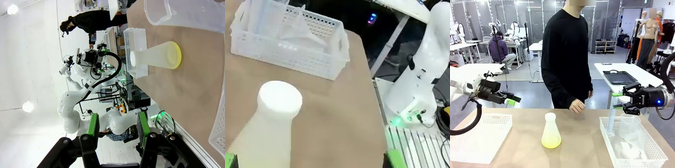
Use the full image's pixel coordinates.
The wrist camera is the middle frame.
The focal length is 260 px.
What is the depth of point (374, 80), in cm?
96.5
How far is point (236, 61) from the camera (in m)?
0.58
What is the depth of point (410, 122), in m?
0.83
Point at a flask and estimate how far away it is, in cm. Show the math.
Pixel: (266, 142)
Edge pixels: (240, 131), (291, 140)
Size in pixels = sqrt((291 - 240)^2 + (140 - 131)^2) = 52 px
Physical size ≈ 6.9 cm
Depth = focal length * physical size / size in pixels = 260 * 6.9 / 52 = 34.5 cm
